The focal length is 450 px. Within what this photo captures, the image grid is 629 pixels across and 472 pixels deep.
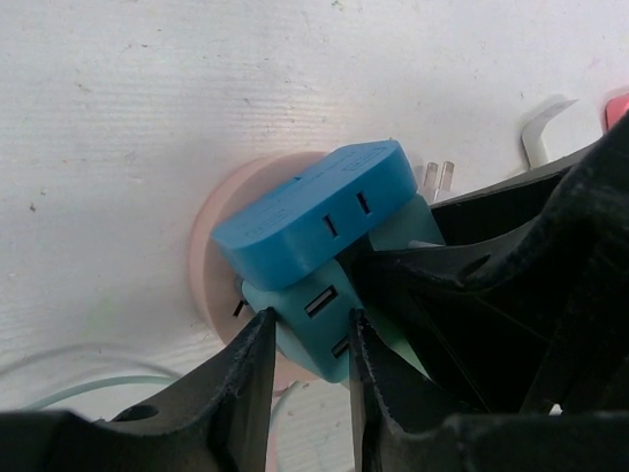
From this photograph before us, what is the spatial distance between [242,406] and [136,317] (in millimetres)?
121

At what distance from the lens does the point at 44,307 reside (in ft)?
0.577

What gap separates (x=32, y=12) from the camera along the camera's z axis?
165mm

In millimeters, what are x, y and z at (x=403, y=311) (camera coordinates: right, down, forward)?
(28, 24, 140)

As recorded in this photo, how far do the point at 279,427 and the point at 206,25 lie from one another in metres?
0.188

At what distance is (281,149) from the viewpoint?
0.208 m

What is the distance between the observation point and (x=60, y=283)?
0.177 m

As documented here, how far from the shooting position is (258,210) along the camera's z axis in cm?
15.1

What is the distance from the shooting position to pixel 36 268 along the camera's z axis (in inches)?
6.83

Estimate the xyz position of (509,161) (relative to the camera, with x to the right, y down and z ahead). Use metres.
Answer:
(0.119, -0.045, 0.268)

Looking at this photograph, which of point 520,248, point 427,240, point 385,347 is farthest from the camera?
point 427,240

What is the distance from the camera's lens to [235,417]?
0.259 feet

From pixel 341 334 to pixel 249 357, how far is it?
0.047 metres

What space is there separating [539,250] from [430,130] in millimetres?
188

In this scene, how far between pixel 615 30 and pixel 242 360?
34.0cm

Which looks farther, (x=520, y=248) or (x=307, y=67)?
(x=307, y=67)

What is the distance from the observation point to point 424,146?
0.240 metres

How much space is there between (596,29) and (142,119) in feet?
0.954

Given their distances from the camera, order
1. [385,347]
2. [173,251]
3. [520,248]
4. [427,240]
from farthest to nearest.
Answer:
[173,251] > [427,240] > [385,347] > [520,248]

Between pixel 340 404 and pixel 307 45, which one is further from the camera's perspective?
pixel 340 404

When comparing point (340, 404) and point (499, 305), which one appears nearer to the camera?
point (499, 305)

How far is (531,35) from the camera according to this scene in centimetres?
26.4

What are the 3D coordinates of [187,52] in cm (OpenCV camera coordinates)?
(-5.2, -7.5, 18.7)
